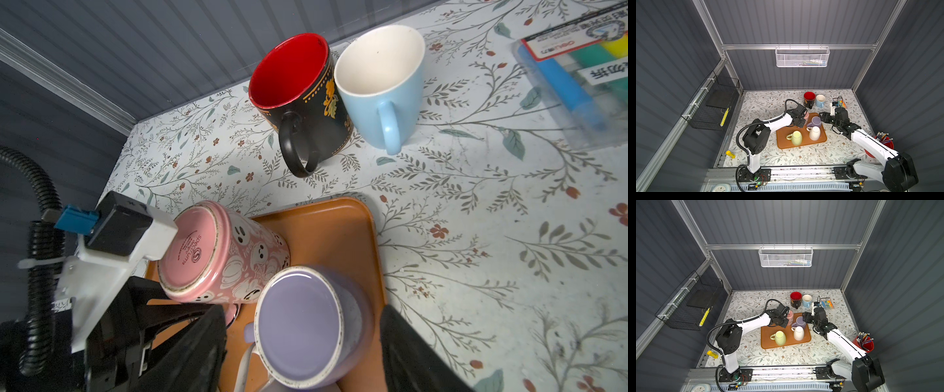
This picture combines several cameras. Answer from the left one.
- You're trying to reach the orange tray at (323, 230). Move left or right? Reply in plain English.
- To line up with the orange tray at (323, 230), the gripper must shift right.
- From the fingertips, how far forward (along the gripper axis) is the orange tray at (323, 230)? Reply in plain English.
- The axial distance from the jaws to the orange tray at (323, 230) is 16.2 cm.
